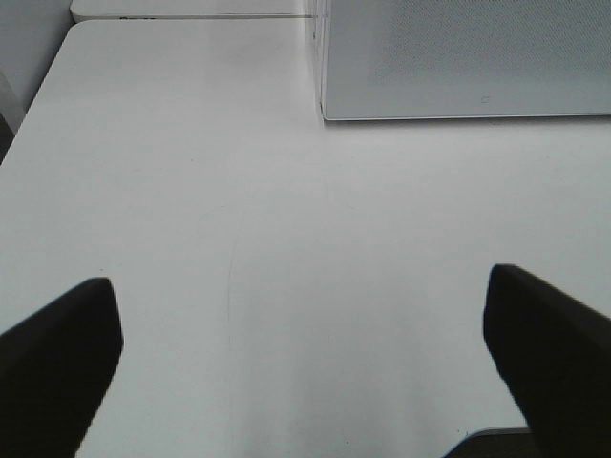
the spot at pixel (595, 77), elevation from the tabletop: 2.3 in
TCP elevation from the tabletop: 9.3 in
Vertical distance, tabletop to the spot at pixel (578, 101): 1.1 in
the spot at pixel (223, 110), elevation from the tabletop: 0.0 in
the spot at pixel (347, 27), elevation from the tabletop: 4.9 in
